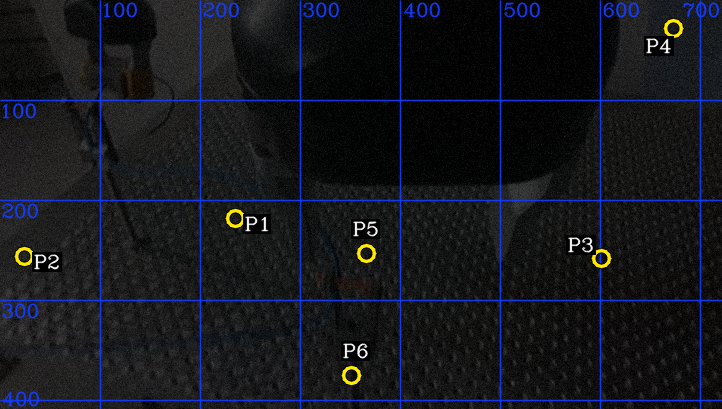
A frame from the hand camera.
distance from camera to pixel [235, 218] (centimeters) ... 57.7
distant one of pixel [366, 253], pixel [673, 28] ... pixel [673, 28]
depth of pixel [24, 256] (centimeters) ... 52.9
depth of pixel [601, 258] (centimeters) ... 53.6
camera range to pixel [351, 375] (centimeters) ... 35.1
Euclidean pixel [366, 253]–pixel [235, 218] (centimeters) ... 15.5
